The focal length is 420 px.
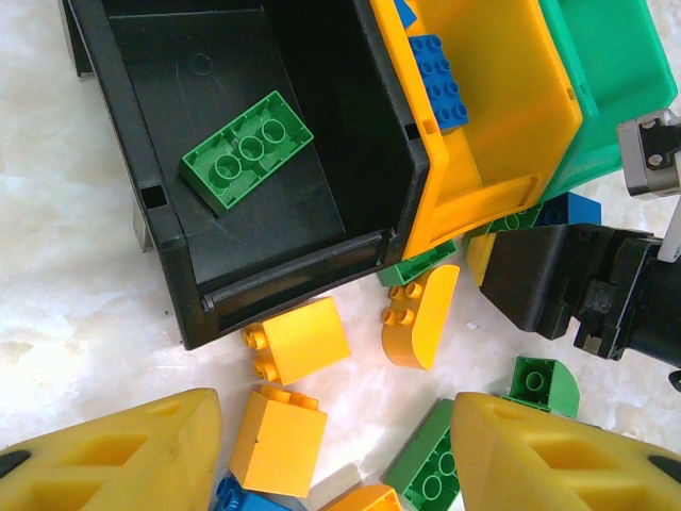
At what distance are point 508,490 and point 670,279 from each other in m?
0.188

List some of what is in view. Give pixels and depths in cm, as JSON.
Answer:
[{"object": "black bin", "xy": [171, 266], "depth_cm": 14.0}, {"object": "single green brick", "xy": [247, 148], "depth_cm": 21.6}]

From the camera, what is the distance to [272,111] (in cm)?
22.2

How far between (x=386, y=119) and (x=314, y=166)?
0.231ft

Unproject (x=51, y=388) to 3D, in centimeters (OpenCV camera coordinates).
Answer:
(-12.3, 5.6, 18.1)

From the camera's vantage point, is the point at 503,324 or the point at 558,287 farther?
the point at 503,324

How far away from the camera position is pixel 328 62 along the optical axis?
0.695ft

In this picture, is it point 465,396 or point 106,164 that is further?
point 106,164

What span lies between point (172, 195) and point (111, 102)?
0.265ft

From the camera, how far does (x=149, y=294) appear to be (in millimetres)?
203

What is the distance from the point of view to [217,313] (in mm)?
178

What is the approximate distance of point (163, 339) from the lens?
20.3 cm

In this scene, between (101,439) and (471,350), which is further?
(471,350)

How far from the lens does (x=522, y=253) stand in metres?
0.229

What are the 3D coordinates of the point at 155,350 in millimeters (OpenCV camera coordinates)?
(-86, 44, 201)

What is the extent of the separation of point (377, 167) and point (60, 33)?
0.168m

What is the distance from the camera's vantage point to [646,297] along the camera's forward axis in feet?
0.663

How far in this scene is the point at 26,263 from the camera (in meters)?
0.183
